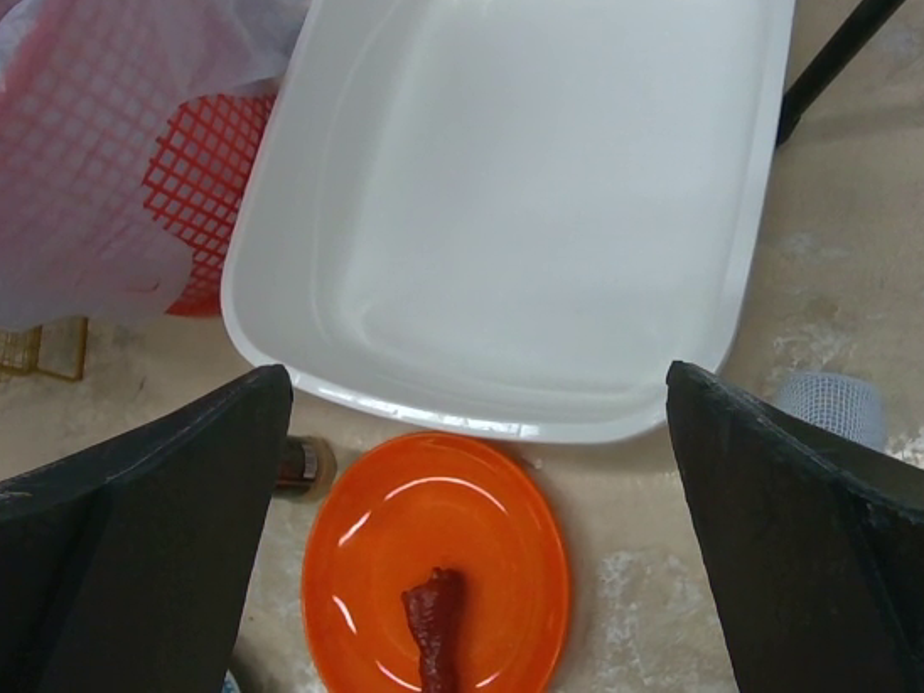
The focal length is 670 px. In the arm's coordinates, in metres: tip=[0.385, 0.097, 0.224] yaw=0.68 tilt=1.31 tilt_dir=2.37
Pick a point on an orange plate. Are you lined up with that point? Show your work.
Orange plate: at (430, 499)
Spot straight below the gripper: (652, 489)
Offset right in the image ≈ -0.117 m
Offset up in the image ≈ 0.000 m
Image right, in the arm's axes = (cos(yaw), sin(yaw)) = (cos(0.68), sin(0.68)) = (0.778, 0.629)
Image up, in the arm's axes = (-sin(yaw), cos(yaw)) = (-0.629, 0.778)
Move = offset right · image right + offset up · image up = -0.117 · (0.778, 0.629) + 0.000 · (-0.629, 0.778) = (-0.091, -0.074) m
New position = tip + move = (0.385, 0.097) + (-0.091, -0.074) = (0.294, 0.023) m
Length of the move = √((-0.091)² + (-0.074)²) = 0.117 m
Lined up (within 0.02 m)? 0.117 ≥ 0.02, so no
